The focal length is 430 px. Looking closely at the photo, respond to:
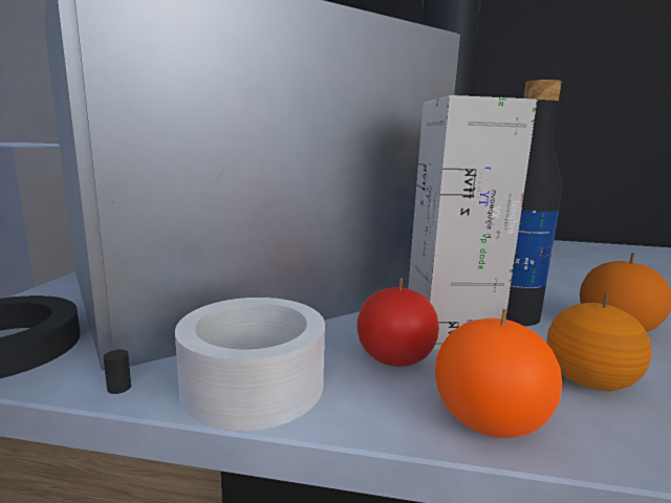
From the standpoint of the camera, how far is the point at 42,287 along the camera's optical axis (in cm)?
48.4

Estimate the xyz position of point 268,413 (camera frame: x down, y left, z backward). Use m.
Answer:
(0.099, 0.041, -0.260)

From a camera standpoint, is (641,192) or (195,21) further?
(641,192)

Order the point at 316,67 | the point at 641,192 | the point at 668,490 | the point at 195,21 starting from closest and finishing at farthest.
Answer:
the point at 668,490, the point at 195,21, the point at 316,67, the point at 641,192

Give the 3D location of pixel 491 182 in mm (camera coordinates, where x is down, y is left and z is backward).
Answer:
(-54, -122, -335)

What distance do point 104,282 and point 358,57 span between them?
27.7 cm

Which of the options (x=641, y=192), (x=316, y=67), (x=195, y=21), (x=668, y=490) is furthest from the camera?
(x=641, y=192)

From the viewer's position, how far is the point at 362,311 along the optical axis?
0.34 meters

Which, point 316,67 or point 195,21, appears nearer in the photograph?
point 195,21

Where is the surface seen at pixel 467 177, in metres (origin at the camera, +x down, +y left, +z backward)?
(-0.058, -0.103, -0.333)

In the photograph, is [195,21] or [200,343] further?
[195,21]

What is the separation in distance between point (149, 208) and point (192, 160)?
0.05 metres

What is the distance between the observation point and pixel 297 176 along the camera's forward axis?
36.9 centimetres

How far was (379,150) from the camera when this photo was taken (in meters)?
0.41

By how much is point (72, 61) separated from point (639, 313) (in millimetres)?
482

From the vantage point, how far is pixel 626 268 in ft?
1.30

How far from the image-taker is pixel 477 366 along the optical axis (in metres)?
0.24

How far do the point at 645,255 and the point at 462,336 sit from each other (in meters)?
0.66

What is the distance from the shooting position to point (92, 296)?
0.30m

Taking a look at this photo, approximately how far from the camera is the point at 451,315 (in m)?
0.36

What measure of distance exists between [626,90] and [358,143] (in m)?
0.64

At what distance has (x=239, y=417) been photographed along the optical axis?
25.7 centimetres

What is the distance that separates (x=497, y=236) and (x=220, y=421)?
0.815 feet
